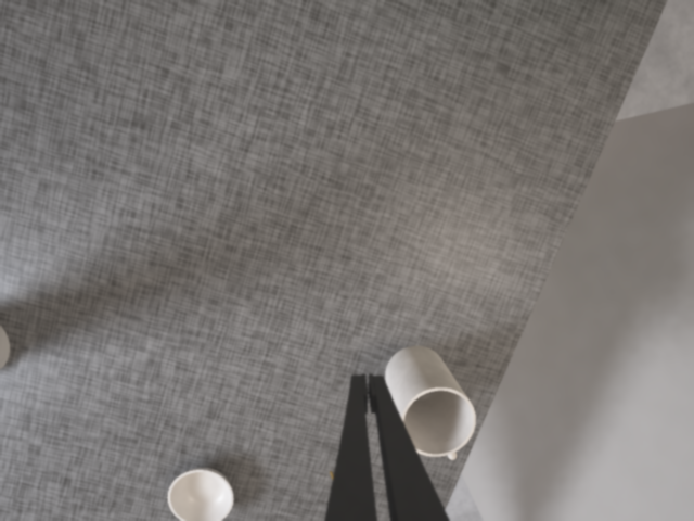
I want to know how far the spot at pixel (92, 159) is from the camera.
453 mm
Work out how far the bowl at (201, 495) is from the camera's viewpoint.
536 mm
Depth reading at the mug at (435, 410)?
495 mm
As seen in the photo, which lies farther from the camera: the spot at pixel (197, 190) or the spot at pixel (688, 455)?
The spot at pixel (688, 455)
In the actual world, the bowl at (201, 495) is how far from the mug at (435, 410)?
345 mm
